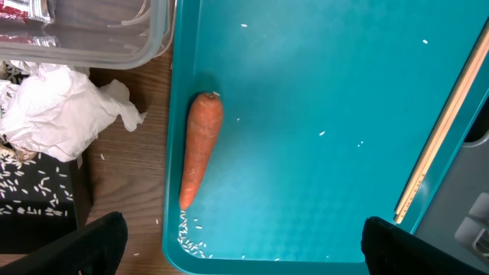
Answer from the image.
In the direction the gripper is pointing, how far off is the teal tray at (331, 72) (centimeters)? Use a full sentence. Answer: Measured along the approach axis, the fingertips are short of the teal tray at (331, 72) by 16 cm.
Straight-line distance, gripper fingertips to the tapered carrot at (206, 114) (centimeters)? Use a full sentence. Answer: Right now, the tapered carrot at (206, 114) is 13 cm from the gripper tips.
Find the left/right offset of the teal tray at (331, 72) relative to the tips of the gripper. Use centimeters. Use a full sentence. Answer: The sideways correction needed to align the end effector with the teal tray at (331, 72) is 8 cm right.
